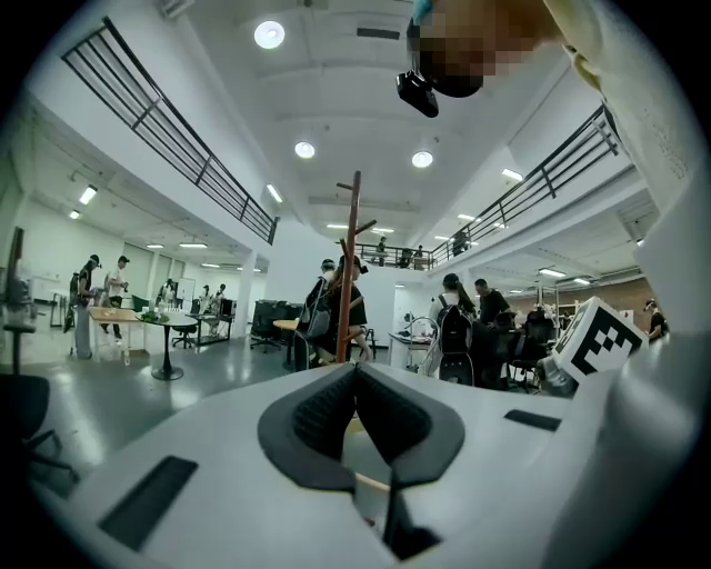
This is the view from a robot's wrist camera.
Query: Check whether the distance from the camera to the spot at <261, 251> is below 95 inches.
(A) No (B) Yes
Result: A
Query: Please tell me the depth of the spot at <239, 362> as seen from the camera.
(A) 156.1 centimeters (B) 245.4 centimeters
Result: B
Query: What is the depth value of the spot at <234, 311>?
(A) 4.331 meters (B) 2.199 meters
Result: A
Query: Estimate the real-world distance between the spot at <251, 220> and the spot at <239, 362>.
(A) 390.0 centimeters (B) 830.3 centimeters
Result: A
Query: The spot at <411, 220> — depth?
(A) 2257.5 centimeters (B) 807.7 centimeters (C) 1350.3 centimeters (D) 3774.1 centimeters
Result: B
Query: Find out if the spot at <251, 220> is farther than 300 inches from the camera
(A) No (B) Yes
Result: A
